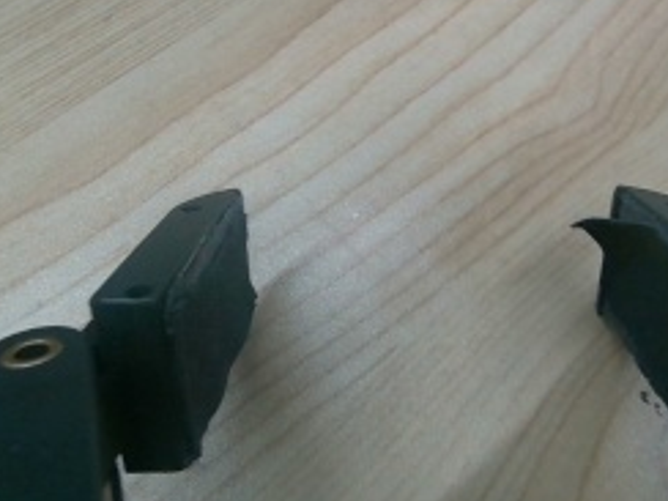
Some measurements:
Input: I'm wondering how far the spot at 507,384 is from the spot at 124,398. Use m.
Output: about 0.06 m
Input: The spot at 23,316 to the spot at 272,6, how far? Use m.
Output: about 0.09 m
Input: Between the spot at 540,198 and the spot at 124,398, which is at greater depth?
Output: the spot at 540,198
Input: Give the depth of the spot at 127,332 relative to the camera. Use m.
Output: about 0.07 m
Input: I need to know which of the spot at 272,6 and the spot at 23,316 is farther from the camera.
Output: the spot at 272,6
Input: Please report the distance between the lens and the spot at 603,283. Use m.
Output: about 0.10 m
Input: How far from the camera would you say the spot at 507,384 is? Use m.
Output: about 0.10 m
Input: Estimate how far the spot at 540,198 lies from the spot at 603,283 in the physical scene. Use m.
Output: about 0.02 m
